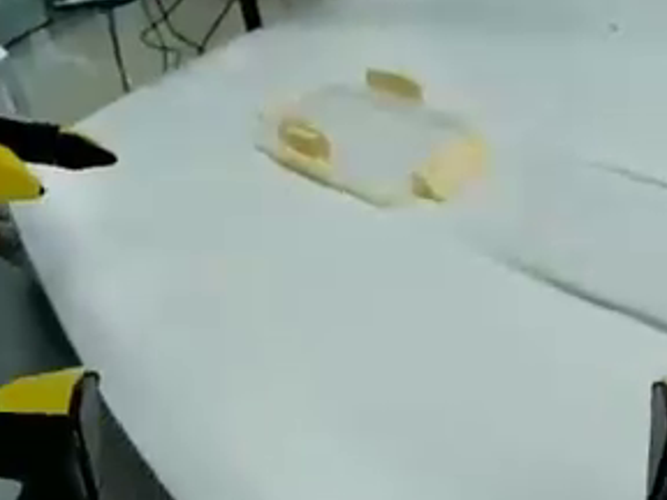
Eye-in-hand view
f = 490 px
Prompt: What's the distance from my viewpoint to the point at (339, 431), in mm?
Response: About 206 millimetres.

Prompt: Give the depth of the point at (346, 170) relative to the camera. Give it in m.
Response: It's roughly 0.346 metres from the lens.

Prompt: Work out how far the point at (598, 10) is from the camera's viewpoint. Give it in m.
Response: It's 0.513 metres away.

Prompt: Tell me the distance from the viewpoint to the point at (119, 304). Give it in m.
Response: It's about 0.296 metres away.

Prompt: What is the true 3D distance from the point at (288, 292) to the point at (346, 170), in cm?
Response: Roughly 11.3 centimetres in a straight line.

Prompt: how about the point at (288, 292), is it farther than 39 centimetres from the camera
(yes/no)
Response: no

